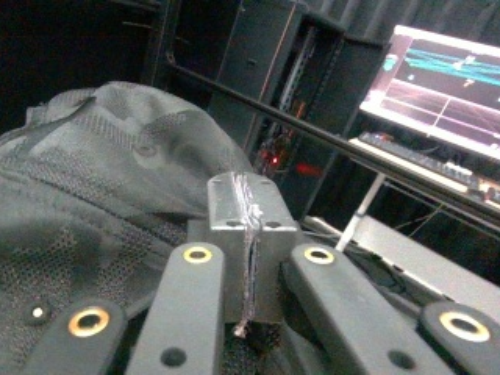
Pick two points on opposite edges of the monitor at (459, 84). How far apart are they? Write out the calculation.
True span ≈ 36.8 cm
Endpoints: (443, 140), (472, 43)
Span in pixels = √((472 - 443)² + (140 - 43)²) = 101 px
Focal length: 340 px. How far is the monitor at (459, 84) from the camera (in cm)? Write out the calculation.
Depth = focal length × true span / span in pixels = 340 × 36.8 / 101 = 123.9 cm
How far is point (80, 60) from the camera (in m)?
1.294
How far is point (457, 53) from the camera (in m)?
1.291
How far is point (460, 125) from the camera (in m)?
1.335
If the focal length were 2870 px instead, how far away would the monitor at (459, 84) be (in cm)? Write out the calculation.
Depth = focal length × true span / span in pixels = 2870 × 36.8 / 101 = 1045.7 cm
